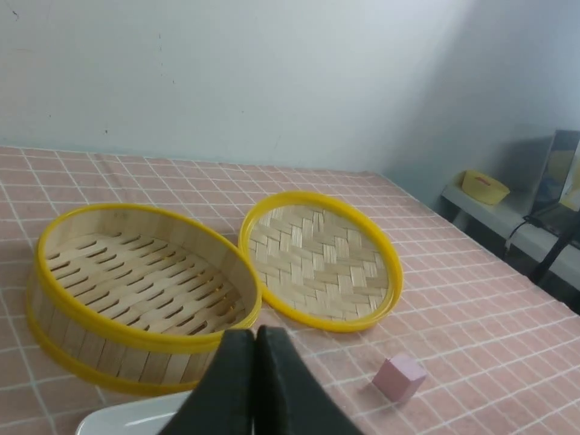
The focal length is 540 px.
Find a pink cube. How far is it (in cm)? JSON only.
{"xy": [400, 376], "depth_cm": 57.5}
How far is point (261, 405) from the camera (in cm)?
9.6
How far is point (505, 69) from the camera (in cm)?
128.4
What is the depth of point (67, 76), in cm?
76.5
